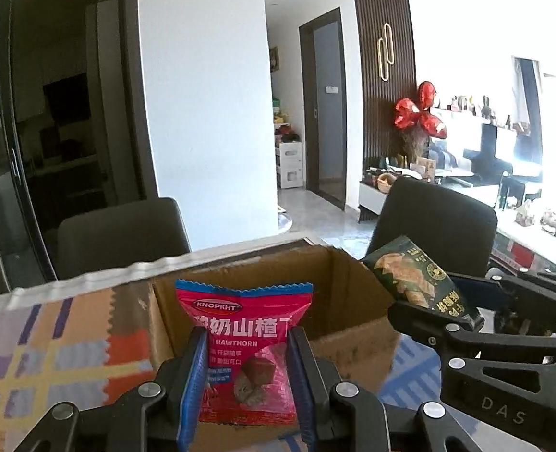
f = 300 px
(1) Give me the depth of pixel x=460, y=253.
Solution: Estimated at 670 mm.
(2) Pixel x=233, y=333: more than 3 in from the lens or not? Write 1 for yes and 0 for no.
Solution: 1
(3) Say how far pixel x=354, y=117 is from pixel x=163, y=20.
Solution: They're about 1927 mm apart.
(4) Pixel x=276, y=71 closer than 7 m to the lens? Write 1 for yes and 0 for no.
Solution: 1
